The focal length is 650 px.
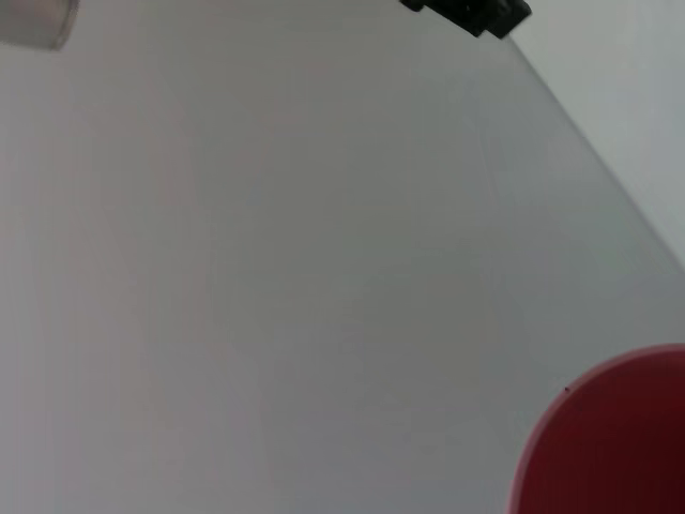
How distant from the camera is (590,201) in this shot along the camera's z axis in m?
0.52

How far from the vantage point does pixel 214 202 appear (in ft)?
1.80

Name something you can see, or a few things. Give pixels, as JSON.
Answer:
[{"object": "bowl", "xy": [610, 450]}]

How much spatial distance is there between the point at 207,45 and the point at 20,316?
0.30 m

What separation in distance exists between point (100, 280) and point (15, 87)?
0.746 feet

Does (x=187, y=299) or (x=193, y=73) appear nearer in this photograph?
(x=187, y=299)

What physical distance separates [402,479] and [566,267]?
200mm

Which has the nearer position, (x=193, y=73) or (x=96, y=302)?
(x=96, y=302)

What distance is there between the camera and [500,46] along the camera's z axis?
0.60 m

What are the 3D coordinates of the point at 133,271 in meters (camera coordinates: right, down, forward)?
(-0.162, 0.009, 0.526)

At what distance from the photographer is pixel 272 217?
54.0 centimetres

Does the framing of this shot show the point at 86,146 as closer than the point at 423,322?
No

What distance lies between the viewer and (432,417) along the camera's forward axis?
45.6cm

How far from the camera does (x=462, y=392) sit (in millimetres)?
461

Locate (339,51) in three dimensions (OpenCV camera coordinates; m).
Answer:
(0.004, -0.196, 0.618)

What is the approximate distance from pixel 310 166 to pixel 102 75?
8.86 inches

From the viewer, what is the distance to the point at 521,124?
56.3cm

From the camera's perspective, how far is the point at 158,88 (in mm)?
609
